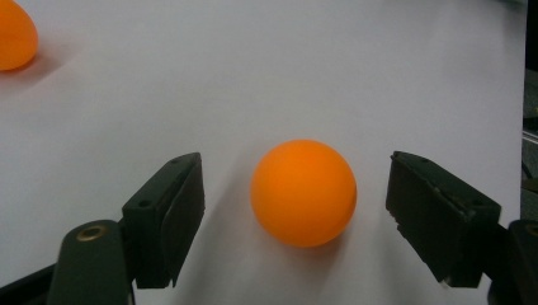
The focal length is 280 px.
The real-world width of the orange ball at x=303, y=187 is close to 38 mm.
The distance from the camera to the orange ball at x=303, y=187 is 92 mm.
